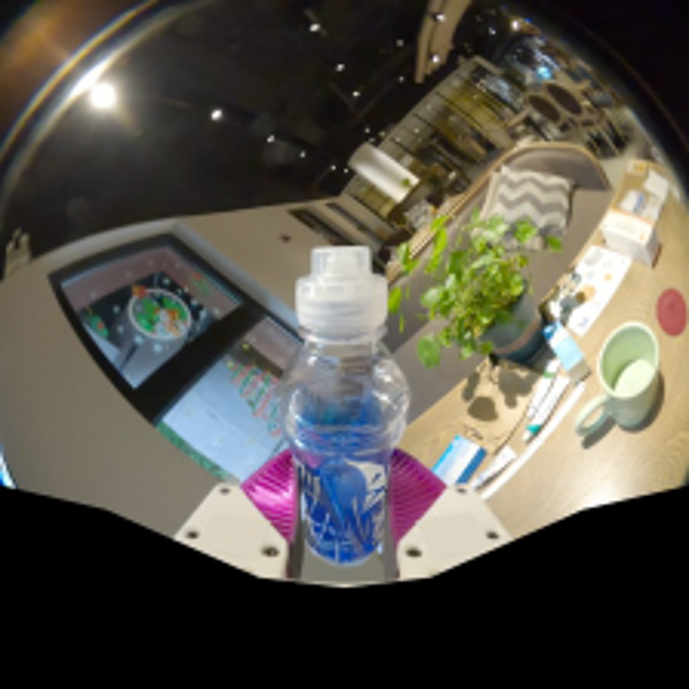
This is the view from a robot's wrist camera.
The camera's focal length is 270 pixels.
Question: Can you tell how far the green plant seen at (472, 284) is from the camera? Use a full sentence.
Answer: The z-distance from the camera to the green plant seen at (472, 284) is 0.36 m.

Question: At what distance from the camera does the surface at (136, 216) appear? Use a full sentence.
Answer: Measured from the camera, the surface at (136, 216) is 1.25 m away.

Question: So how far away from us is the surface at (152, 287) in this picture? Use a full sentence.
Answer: The camera is separated from the surface at (152, 287) by 1.22 m.

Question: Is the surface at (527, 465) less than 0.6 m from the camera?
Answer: Yes.

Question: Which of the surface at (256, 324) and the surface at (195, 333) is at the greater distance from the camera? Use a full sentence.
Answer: As for the surface at (256, 324) and the surface at (195, 333), the farther away is the surface at (256, 324).

